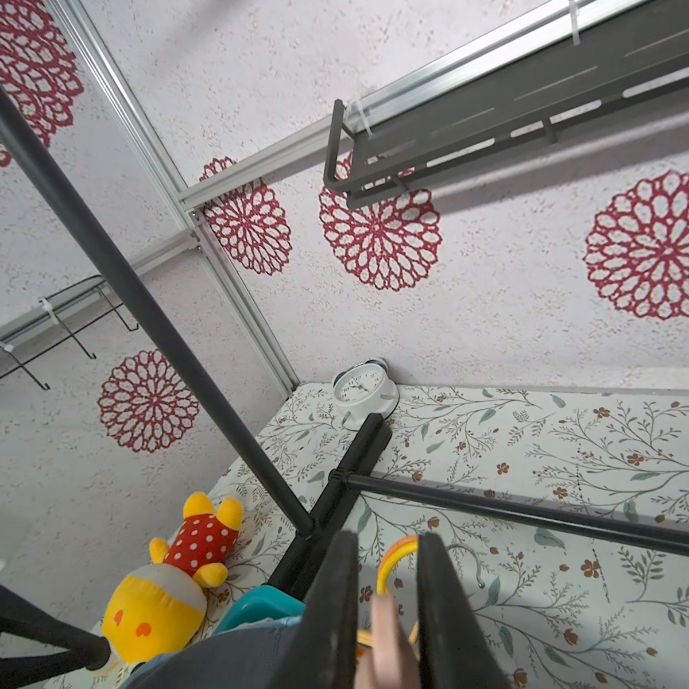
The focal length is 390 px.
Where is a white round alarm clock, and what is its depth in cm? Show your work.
Pixel: (364, 391)
Edge pixels: (336, 405), (393, 382)
Size in the image = sqrt((393 - 336)^2 + (405 - 382)^2) = 61 px
True size ≈ 10.4 cm
Distance = focal length * true size / size in the image = 390 * 10.4 / 61 = 66.5 cm
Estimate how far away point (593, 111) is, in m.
0.315
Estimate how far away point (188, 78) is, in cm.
58.8
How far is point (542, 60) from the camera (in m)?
0.358
